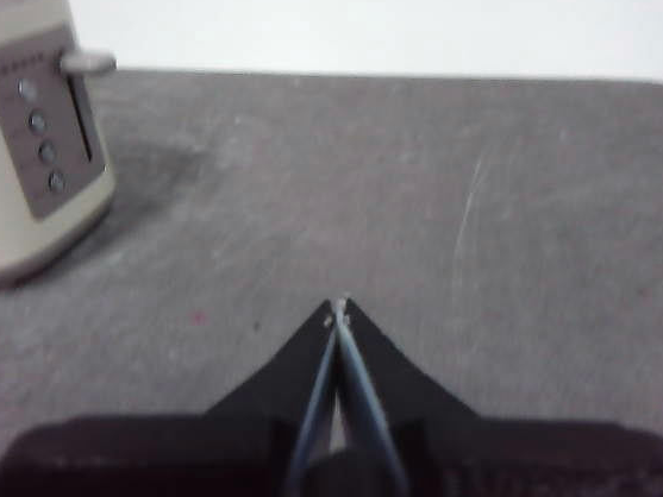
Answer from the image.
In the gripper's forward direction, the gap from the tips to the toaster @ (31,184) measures 0.21 meters.
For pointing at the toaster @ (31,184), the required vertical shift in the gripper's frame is down.
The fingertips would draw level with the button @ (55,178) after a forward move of 0.23 meters.
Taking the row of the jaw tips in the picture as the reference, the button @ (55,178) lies above it.
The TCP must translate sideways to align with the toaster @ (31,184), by 0.19 meters left.
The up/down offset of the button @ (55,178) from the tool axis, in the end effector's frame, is 0.04 meters down.
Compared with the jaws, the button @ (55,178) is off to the left.
